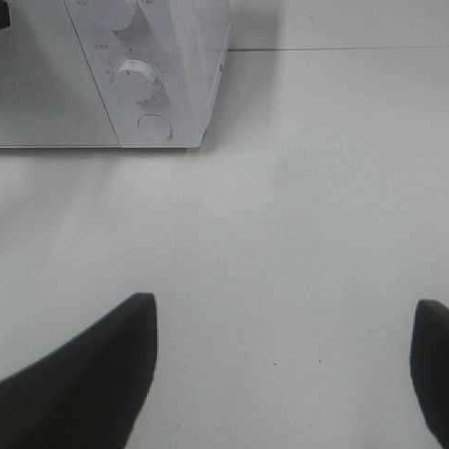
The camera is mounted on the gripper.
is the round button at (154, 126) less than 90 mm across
yes

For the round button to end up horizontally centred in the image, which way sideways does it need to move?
right

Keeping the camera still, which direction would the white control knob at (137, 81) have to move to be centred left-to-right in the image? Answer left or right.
right

